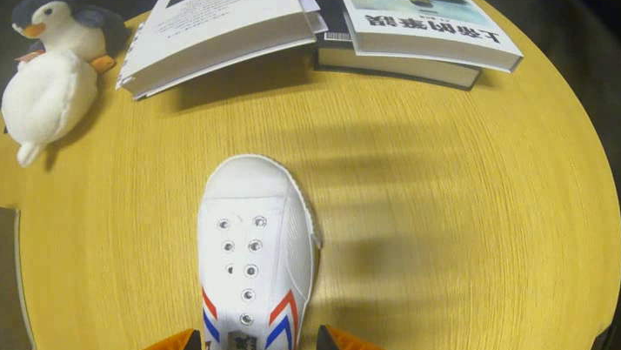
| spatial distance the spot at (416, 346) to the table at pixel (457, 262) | 0.087 m |
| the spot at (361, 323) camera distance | 0.198 m |
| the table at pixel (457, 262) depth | 0.209 m |
